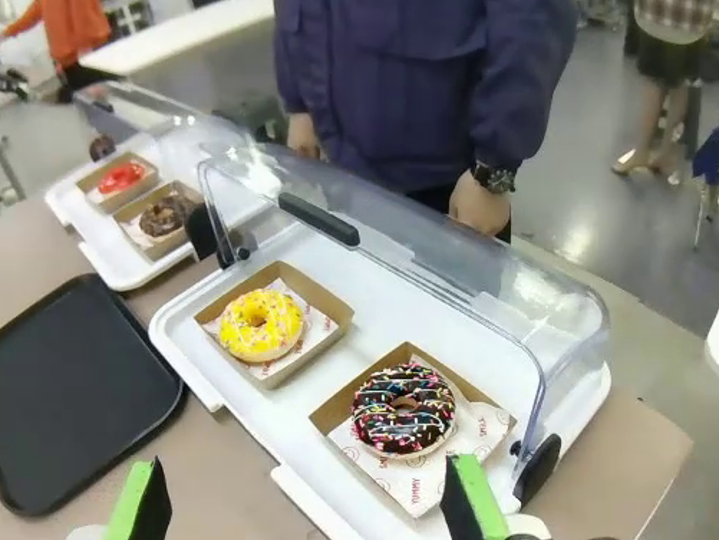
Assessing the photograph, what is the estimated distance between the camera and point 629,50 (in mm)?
3481

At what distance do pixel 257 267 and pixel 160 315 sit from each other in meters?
0.140

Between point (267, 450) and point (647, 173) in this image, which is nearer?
point (267, 450)

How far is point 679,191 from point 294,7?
7.139 ft

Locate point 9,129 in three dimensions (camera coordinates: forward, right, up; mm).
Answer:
(2557, -2091, 885)

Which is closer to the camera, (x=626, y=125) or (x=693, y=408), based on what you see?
(x=693, y=408)

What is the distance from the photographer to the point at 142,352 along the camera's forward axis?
586mm

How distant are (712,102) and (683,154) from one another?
1.343 feet

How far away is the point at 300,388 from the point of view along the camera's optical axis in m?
0.518

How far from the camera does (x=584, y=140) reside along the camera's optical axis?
101.70 inches

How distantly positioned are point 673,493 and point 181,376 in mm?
1286

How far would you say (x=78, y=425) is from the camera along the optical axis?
51.2 cm

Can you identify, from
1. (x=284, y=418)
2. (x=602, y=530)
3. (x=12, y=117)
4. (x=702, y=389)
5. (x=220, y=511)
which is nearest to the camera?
(x=602, y=530)

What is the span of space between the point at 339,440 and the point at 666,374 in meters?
1.377

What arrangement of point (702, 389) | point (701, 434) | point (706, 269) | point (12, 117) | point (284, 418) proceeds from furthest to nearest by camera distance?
point (12, 117)
point (706, 269)
point (702, 389)
point (701, 434)
point (284, 418)

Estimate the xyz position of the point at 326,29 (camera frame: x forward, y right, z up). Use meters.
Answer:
(0.709, -0.045, 0.354)

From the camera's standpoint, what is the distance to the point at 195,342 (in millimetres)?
577

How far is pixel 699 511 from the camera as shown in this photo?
1062 mm

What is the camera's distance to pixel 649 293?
173.0 cm

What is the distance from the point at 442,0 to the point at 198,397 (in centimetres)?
55.2

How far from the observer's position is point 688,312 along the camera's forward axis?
1.628 meters

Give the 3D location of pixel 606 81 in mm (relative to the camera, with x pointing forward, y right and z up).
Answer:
(3165, 1708, 1323)

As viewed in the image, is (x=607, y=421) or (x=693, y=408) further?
(x=693, y=408)
